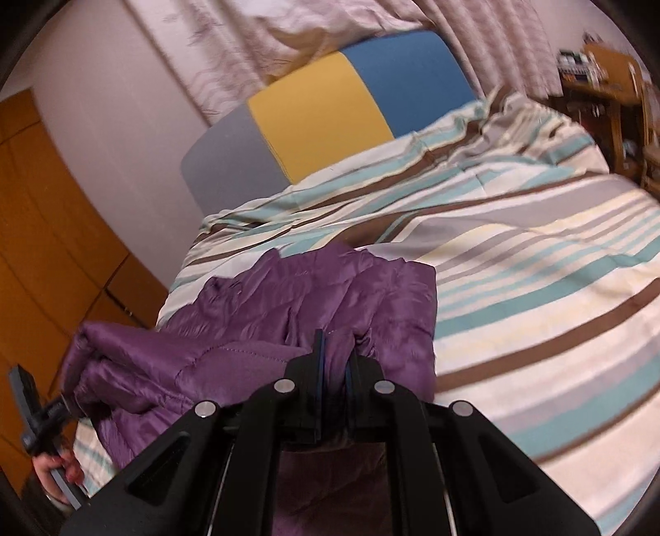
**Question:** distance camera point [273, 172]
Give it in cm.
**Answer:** 81.3 cm

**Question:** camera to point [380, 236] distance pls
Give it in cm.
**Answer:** 33.3 cm

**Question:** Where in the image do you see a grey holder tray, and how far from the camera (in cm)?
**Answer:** No grey holder tray in view, so I can't say.

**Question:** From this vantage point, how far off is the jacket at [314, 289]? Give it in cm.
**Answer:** 29.3 cm

